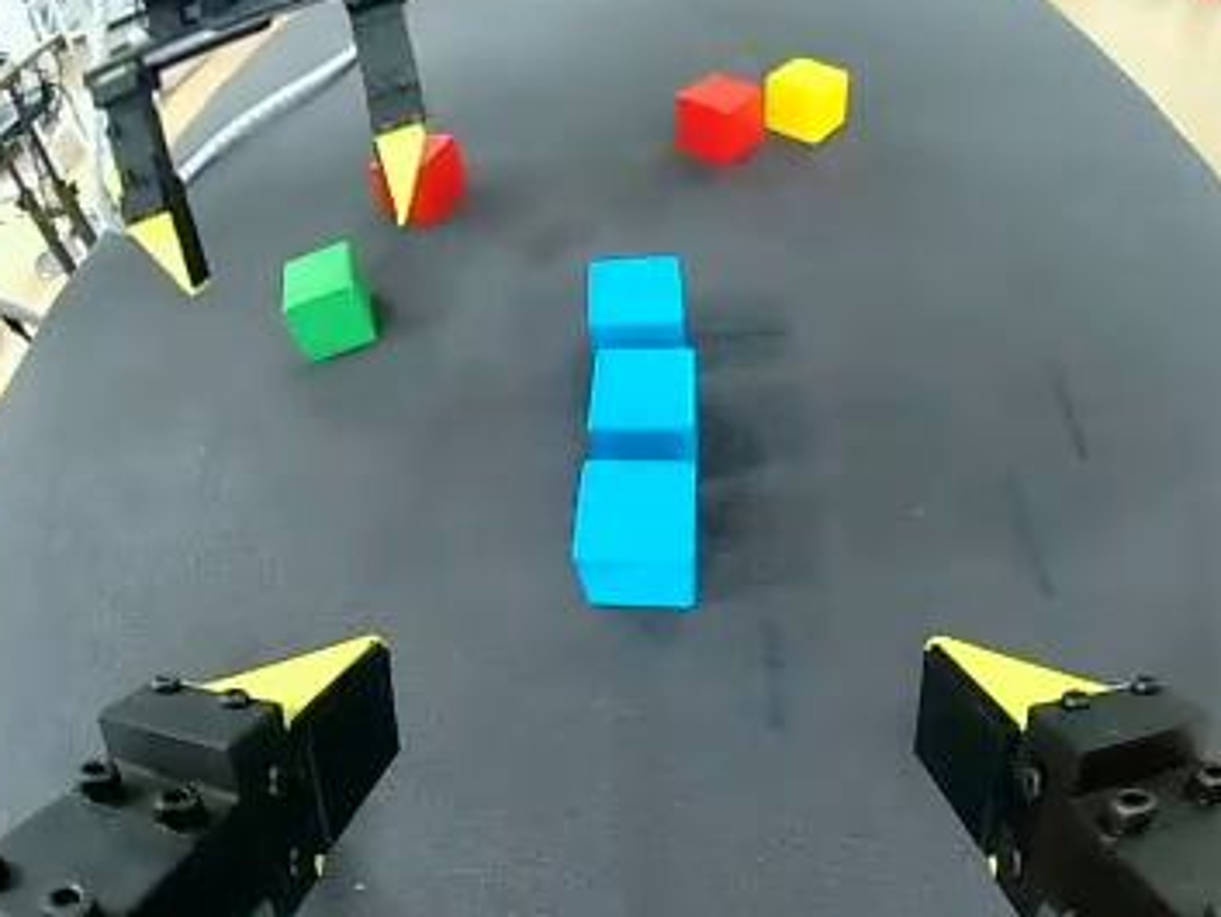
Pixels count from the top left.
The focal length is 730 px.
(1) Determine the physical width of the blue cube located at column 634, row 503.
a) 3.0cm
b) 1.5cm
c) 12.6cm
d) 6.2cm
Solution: a) 3.0cm
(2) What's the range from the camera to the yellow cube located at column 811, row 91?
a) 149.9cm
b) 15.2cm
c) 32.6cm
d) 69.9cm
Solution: c) 32.6cm
